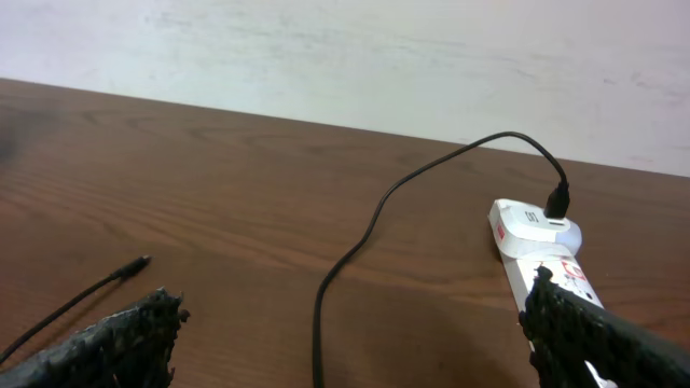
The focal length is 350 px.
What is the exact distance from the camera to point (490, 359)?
262 mm

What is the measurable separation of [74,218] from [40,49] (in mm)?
478

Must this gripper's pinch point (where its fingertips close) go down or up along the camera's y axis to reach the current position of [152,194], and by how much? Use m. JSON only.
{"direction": "up", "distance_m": 0.032}

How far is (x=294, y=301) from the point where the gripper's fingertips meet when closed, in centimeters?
21.2

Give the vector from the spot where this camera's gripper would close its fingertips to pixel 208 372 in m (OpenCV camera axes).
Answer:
(-0.092, 0.089, 0.145)

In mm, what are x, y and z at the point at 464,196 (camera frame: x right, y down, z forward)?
(158, 6, 452)

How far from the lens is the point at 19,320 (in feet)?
0.86

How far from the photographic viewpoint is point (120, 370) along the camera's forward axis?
72 millimetres

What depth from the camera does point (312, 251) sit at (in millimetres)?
347

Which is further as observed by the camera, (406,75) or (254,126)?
(254,126)

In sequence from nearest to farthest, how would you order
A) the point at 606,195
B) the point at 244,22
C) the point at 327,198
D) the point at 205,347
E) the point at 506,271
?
the point at 205,347 < the point at 506,271 < the point at 327,198 < the point at 606,195 < the point at 244,22

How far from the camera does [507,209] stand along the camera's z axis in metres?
0.34

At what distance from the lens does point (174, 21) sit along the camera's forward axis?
568 mm

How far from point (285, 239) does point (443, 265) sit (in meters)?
0.16

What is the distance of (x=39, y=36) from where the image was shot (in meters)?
0.62

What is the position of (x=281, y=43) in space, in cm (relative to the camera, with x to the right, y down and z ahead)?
(-9.6, -23.8, 55.9)

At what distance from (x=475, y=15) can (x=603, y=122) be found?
0.867 ft

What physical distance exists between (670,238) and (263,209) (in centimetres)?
47.4

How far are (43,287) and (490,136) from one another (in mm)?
596

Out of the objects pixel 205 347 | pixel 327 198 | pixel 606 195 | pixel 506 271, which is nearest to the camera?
pixel 205 347

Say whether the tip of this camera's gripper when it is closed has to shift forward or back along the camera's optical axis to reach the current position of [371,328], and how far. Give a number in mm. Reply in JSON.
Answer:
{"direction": "forward", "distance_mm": 184}

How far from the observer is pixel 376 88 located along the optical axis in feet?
1.88

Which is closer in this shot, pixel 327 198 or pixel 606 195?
pixel 327 198

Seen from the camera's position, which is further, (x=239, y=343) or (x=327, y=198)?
(x=327, y=198)

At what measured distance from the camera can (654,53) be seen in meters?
0.48

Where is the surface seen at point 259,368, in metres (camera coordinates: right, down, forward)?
(-0.058, 0.123, 0.244)

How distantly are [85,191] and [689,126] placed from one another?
839 millimetres
